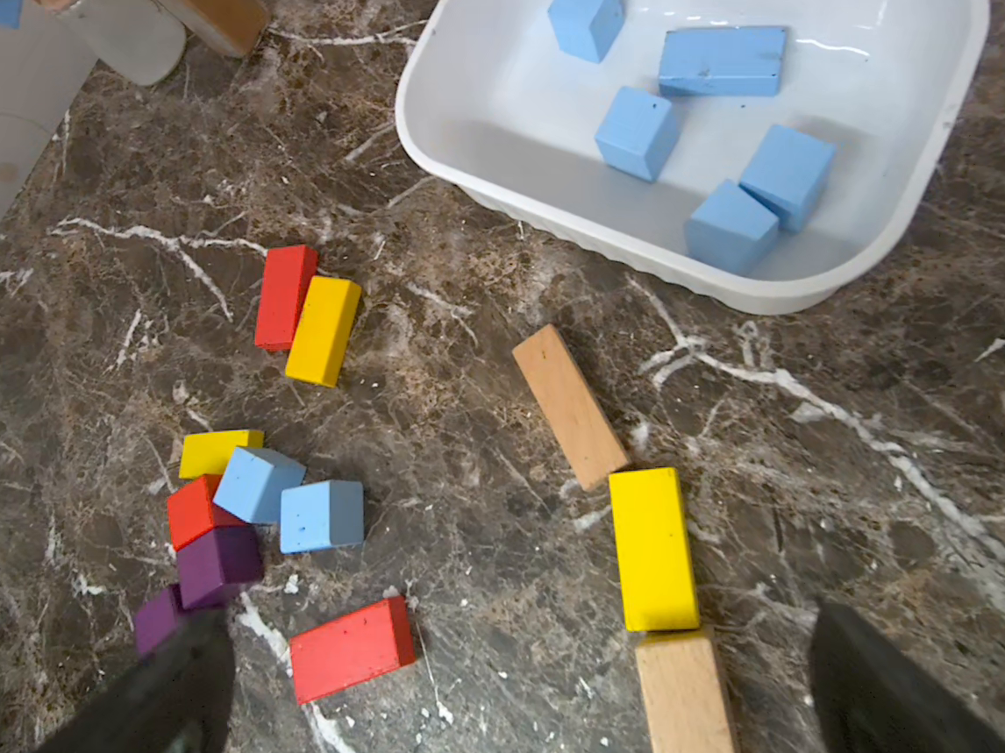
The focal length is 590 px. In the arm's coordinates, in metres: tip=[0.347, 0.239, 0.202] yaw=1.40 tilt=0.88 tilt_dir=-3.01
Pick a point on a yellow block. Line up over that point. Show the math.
Yellow block: pixel (659, 591)
Going straight down, the gripper lands at: (660, 582)
Offset right in the image ≈ 0.000 m
Offset up in the image ≈ -0.003 m
Image right, in the arm's axes = (cos(yaw), sin(yaw)) = (cos(1.40), sin(1.40)) = (0.170, 0.985)
Image up, in the arm's axes = (-sin(yaw), cos(yaw)) = (-0.985, 0.170)
Move = offset right × image right + offset up × image up = 0.000 × (0.170, 0.985) + (-0.003) × (-0.985, 0.170) = (0.003, -0.001) m
Target = tip + move = (0.347, 0.239) + (0.003, -0.001) = (0.350, 0.238) m
Distance to move = √(0.003² + (-0.001)²) = 0.003 m
Lined up before the move (within 0.02 m)? 0.003 < 0.02, so yes
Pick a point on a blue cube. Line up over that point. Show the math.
Blue cube: pixel (588, 14)
Going straight down, the gripper lands at: (660, 582)
Offset right in the image ≈ -0.016 m
Offset up in the image ≈ 0.268 m
Image right, in the arm's axes = (cos(yaw), sin(yaw)) = (cos(1.40), sin(1.40)) = (0.170, 0.985)
Image up, in the arm's axes = (-sin(yaw), cos(yaw)) = (-0.985, 0.170)
Move = offset right × image right + offset up × image up = -0.016 × (0.170, 0.985) + 0.268 × (-0.985, 0.170) = (-0.267, 0.030) m
Target = tip + move = (0.347, 0.239) + (-0.267, 0.030) = (0.080, 0.269) m
Distance to move = √((-0.267)² + 0.030²) = 0.269 m
Lined up before the move (within 0.02 m)? 0.269 ≥ 0.02, so no
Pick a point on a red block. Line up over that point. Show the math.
Red block: pixel (360, 646)
Going straight down, the gripper lands at: (660, 582)
Offset right in the image ≈ -0.145 m
Offset up in the image ≈ -0.031 m
Image right, in the arm's axes = (cos(yaw), sin(yaw)) = (cos(1.40), sin(1.40)) = (0.170, 0.985)
Image up, in the arm's axes = (-sin(yaw), cos(yaw)) = (-0.985, 0.170)
Move = offset right × image right + offset up × image up = -0.145 × (0.170, 0.985) + (-0.031) × (-0.985, 0.170) = (0.006, -0.148) m
Target = tip + move = (0.347, 0.239) + (0.006, -0.148) = (0.353, 0.091) m
Distance to move = √(0.006² + (-0.148)²) = 0.148 m
Lined up before the move (within 0.02 m)? 0.148 ≥ 0.02, so no
